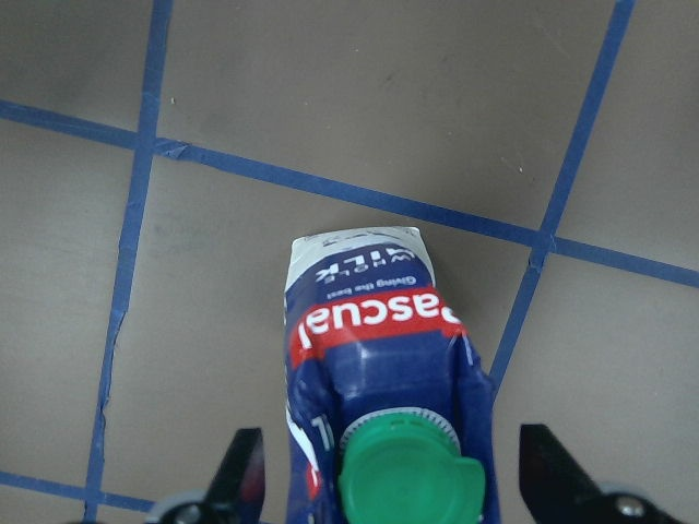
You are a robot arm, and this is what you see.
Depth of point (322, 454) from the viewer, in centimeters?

12.1 centimeters.

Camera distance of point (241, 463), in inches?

5.0 inches.

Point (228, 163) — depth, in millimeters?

284 millimeters.

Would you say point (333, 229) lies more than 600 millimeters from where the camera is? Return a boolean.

False

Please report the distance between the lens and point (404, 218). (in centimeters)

29.6 centimeters.

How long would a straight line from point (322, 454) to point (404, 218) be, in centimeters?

19.2 centimeters.

